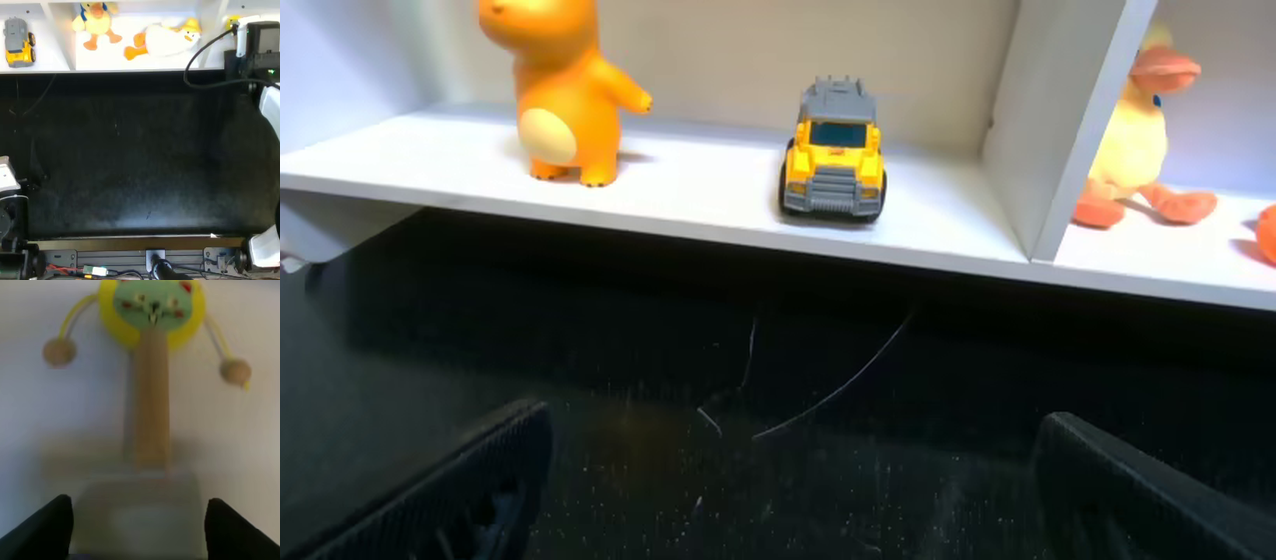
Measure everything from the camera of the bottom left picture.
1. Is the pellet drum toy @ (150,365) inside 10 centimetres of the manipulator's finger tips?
yes
